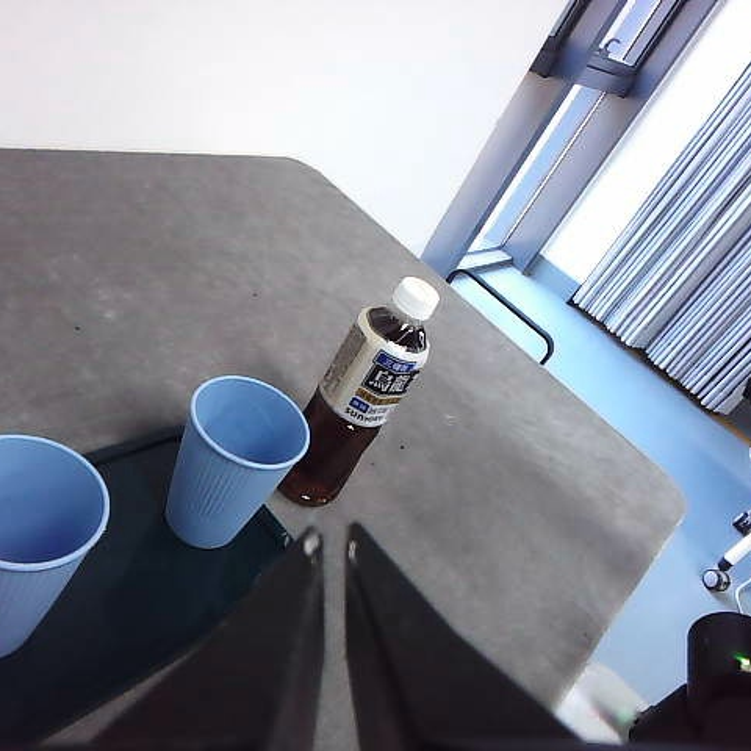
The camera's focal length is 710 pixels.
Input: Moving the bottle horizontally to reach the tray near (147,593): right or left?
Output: left
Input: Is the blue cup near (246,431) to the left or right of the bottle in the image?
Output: left
